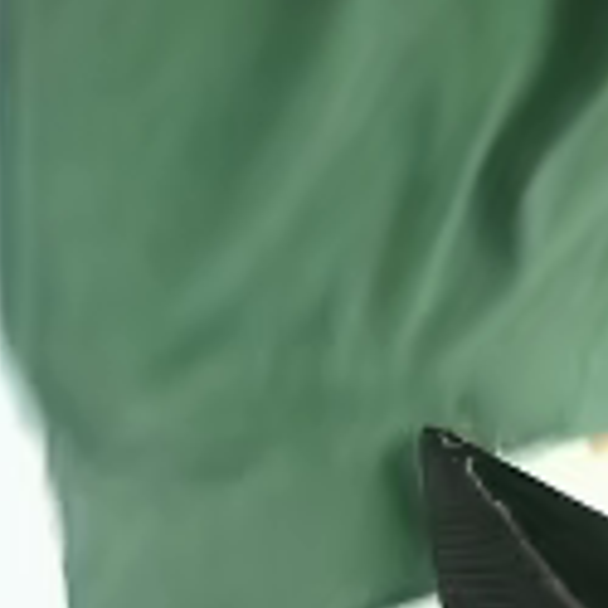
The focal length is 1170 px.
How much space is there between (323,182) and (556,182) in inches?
5.01

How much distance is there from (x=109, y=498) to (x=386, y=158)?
0.127 meters

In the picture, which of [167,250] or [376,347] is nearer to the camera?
[167,250]

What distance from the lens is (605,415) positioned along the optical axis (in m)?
0.558

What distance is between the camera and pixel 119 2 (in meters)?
0.249

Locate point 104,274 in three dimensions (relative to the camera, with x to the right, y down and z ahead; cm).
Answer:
(-4.9, -0.7, 28.3)

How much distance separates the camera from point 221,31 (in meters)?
0.276

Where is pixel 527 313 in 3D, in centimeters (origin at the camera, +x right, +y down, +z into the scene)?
(8.5, 0.4, 45.4)

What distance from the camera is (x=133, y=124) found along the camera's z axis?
0.268 meters

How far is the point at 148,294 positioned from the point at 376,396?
128 millimetres

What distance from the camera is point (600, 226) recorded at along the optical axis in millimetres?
464

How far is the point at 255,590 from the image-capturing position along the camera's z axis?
406 millimetres

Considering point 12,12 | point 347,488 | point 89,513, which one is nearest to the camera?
point 12,12

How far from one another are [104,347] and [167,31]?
0.082 meters

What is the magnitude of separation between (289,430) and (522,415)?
5.96 inches

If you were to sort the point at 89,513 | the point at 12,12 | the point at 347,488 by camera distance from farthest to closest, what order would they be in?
the point at 347,488
the point at 89,513
the point at 12,12

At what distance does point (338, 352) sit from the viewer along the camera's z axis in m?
0.374

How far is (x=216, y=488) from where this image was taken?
0.359 m

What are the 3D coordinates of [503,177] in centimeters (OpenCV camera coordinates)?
(6.6, -4.2, 39.7)

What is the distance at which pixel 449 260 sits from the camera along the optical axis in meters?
0.396

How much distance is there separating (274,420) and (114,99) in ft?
0.452

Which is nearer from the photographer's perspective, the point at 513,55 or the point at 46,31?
the point at 46,31

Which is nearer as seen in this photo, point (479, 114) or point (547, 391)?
point (479, 114)
